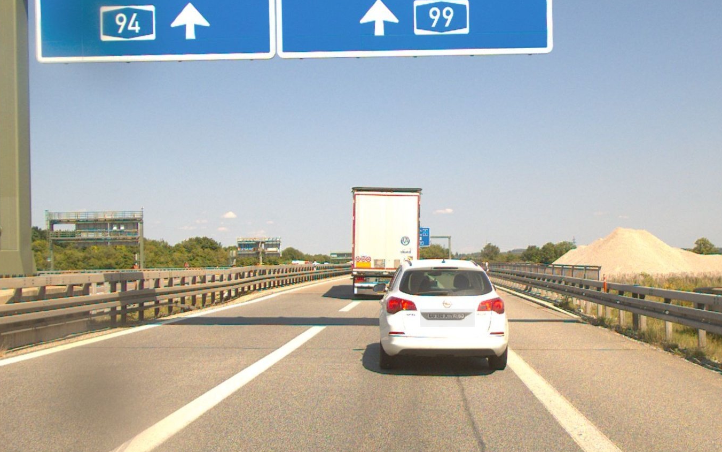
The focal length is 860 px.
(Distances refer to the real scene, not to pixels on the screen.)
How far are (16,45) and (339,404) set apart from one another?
1173 cm

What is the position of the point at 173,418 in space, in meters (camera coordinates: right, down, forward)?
(-1.77, 1.73, 8.23)

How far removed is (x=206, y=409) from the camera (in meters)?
8.75

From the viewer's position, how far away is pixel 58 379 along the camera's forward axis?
36.3 ft

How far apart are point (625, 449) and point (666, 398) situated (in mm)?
2579

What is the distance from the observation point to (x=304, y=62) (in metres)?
16.9

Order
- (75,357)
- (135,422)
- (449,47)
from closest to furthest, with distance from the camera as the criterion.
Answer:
(135,422)
(75,357)
(449,47)

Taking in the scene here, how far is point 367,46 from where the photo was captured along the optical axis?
16723 mm

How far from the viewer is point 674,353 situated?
43.6 ft

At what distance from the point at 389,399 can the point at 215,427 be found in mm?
2037

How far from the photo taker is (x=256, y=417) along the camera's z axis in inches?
324

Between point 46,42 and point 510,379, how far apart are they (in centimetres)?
1141

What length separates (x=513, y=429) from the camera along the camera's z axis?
7619 mm

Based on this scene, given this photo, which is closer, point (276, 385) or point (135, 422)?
point (135, 422)

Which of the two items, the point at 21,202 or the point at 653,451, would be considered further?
the point at 21,202

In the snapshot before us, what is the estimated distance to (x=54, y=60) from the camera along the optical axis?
56.0 ft

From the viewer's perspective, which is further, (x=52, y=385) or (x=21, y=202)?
(x=21, y=202)

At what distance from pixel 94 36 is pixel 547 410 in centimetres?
1216

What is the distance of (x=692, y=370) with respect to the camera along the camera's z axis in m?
11.4

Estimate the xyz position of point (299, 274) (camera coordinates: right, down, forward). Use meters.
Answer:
(-3.53, 2.63, 49.67)

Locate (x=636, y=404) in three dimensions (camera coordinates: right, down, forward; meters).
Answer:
(2.87, 1.76, 8.79)

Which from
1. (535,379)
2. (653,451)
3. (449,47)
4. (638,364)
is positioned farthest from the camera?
(449,47)

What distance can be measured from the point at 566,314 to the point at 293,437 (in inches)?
651
